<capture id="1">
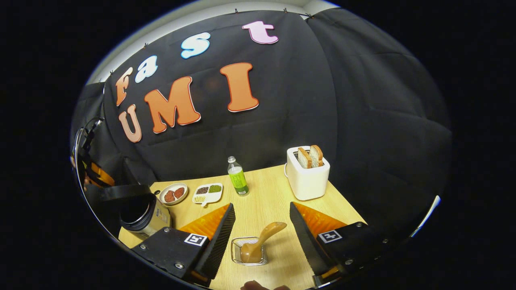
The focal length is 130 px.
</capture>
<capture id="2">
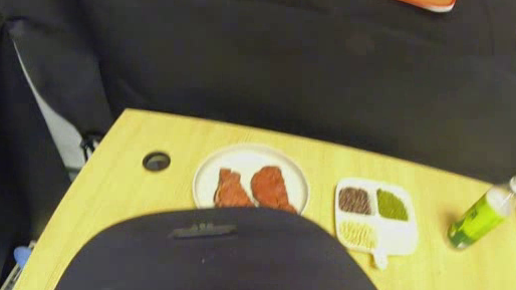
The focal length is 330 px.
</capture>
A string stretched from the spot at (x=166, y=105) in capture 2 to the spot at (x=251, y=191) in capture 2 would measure 36.6 cm.
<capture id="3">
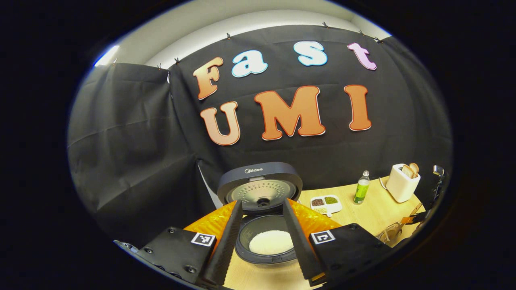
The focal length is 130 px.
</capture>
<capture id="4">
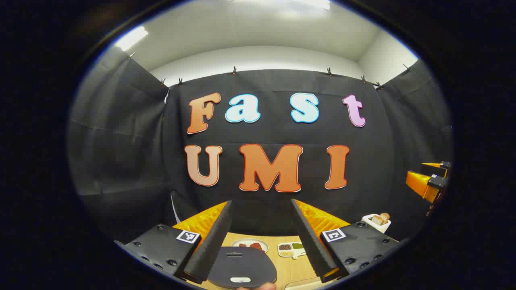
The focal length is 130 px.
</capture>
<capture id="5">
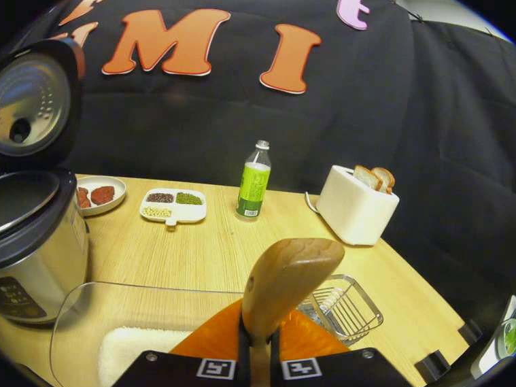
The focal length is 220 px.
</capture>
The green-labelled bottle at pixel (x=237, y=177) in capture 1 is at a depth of 49.5 cm.
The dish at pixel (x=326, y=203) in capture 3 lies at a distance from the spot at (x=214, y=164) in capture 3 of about 93.9 cm.
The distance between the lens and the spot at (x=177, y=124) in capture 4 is 93.7 cm.
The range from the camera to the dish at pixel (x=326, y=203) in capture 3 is 53.0 cm.
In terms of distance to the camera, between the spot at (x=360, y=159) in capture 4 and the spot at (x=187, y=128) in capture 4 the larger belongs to the spot at (x=187, y=128) in capture 4.
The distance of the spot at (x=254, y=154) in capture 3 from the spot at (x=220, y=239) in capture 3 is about 76.1 cm.
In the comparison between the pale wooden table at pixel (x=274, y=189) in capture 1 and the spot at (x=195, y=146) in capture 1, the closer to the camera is the pale wooden table at pixel (x=274, y=189) in capture 1.
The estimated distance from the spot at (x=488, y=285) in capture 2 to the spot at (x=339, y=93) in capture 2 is 51.3 cm.
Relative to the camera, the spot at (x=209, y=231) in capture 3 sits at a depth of 7.3 cm.
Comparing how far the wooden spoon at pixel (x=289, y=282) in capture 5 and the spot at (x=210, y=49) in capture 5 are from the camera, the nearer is the wooden spoon at pixel (x=289, y=282) in capture 5.
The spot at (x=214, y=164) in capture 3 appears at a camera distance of 109.1 cm.
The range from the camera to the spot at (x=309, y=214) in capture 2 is 53.0 cm.
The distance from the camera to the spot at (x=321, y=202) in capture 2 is 55.3 cm.
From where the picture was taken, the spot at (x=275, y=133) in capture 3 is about 72.8 cm away.
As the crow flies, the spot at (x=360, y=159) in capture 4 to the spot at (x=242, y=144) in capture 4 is 72.9 cm.
